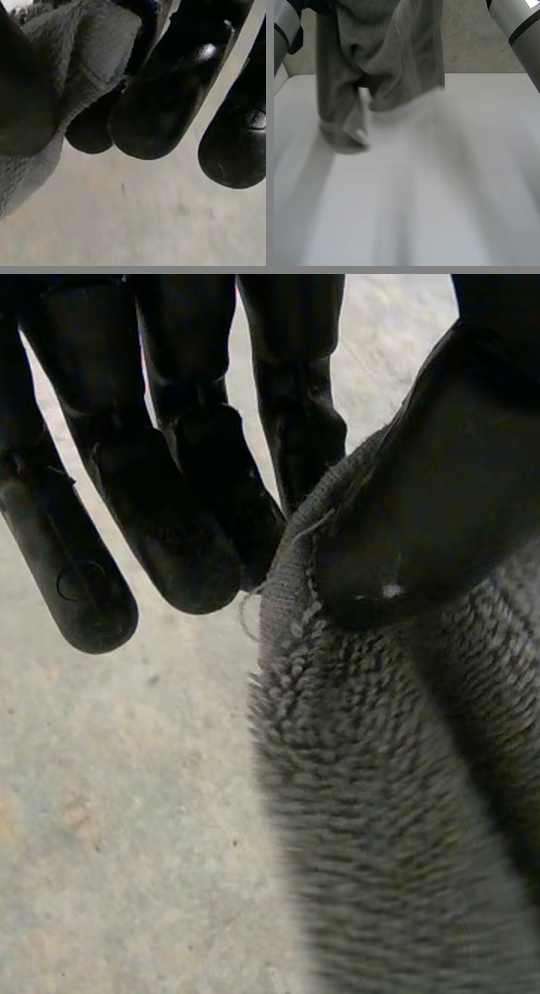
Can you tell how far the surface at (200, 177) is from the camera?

78.8 centimetres

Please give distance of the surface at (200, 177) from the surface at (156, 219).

10.4 centimetres

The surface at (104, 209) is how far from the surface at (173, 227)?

11.2 centimetres

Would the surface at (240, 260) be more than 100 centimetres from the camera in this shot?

No

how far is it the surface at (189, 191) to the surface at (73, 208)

18.2 centimetres

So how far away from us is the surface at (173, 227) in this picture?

72.6 centimetres

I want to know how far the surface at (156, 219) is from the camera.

73.9 centimetres

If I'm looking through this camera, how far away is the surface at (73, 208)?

77.1 centimetres

